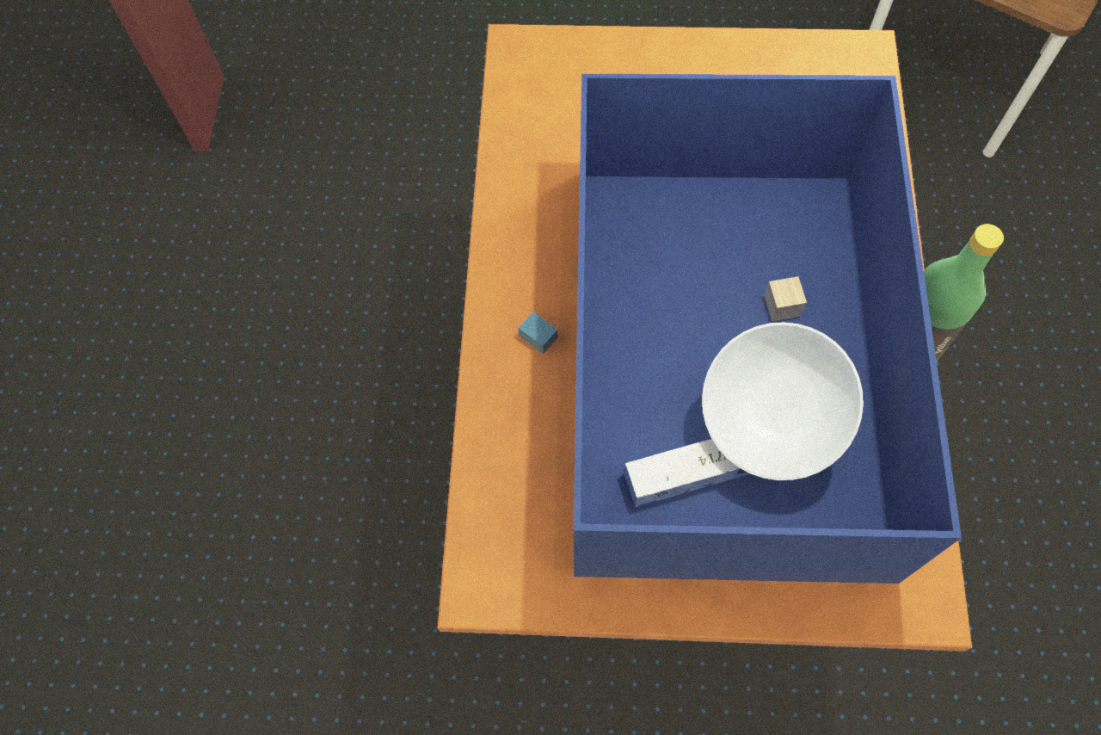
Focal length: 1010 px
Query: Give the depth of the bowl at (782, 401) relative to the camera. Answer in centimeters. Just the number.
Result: 127
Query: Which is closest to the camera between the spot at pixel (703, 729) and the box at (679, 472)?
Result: box at (679, 472)
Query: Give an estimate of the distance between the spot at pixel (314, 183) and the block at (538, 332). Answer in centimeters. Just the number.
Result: 141
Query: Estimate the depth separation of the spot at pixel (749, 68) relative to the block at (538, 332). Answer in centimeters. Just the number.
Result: 21
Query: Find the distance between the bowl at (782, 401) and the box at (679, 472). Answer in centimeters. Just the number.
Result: 16
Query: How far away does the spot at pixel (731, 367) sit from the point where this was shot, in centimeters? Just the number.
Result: 127
